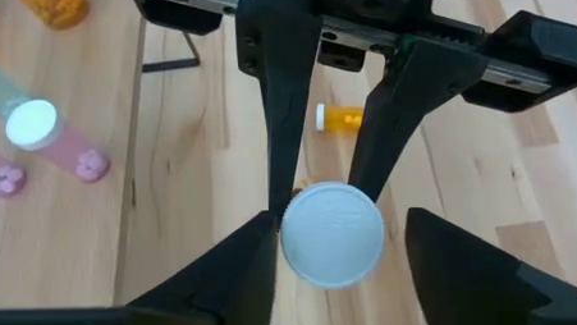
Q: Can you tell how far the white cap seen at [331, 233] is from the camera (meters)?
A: 0.099 m.
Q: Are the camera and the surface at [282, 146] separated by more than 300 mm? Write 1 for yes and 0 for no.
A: 0
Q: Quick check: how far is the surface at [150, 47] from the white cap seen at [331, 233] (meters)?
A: 0.460 m.
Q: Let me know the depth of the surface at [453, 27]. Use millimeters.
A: 156 mm.
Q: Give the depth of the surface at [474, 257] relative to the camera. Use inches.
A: 2.9 in.
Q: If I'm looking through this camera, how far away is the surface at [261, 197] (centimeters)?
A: 40.9 cm.
